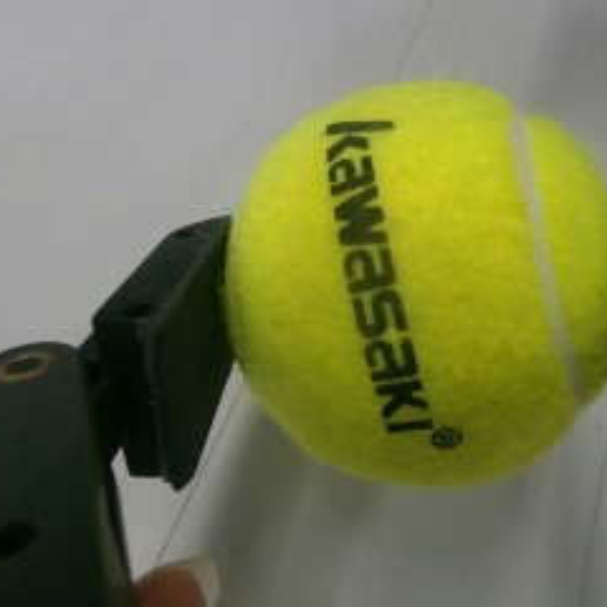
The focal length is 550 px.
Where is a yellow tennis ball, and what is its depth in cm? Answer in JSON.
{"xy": [428, 269], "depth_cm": 6.9}
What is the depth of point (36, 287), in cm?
13.3
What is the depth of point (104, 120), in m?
0.155
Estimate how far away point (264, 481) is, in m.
0.125
